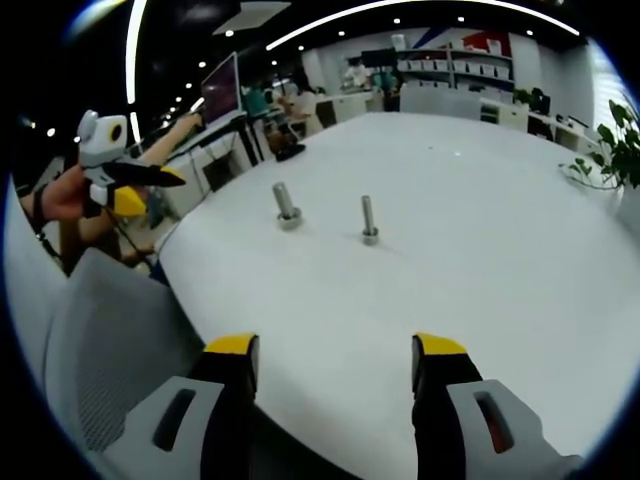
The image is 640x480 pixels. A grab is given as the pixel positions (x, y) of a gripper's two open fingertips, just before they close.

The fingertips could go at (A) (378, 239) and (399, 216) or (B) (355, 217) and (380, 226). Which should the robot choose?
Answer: B

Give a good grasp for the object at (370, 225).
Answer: [[347, 228], [390, 213]]

